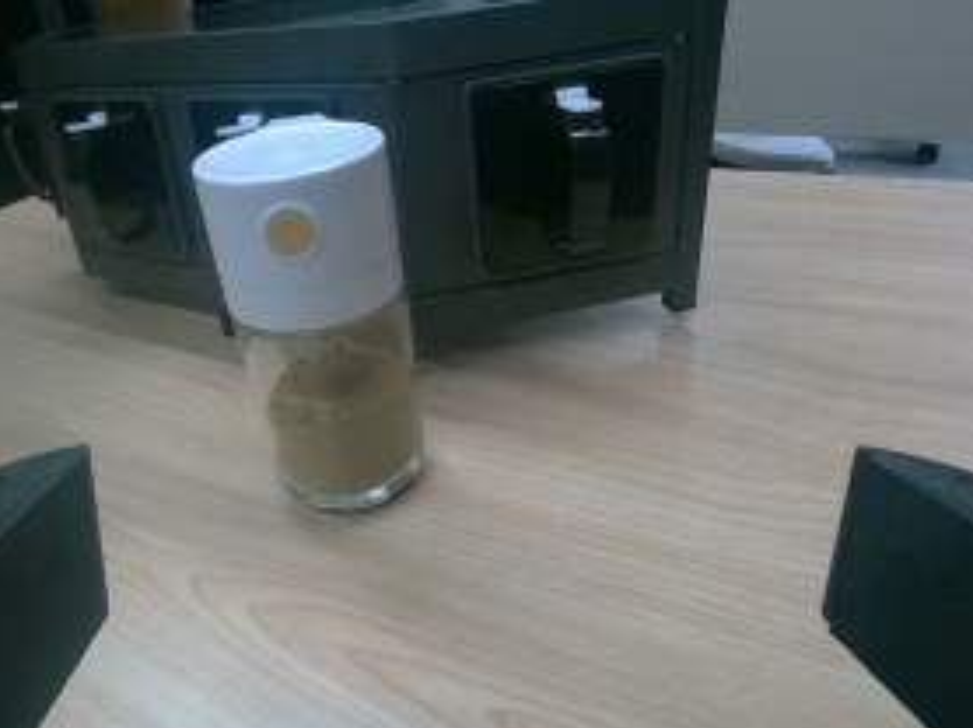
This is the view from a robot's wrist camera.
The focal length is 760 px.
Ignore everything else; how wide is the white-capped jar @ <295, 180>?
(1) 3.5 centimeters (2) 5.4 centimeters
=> 2
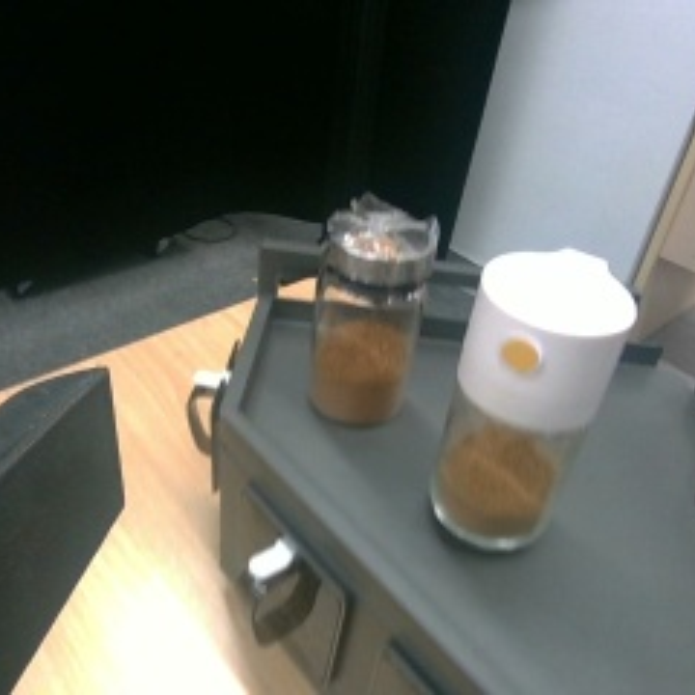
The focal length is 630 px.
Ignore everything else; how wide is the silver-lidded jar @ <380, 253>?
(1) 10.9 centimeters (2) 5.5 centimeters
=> 2
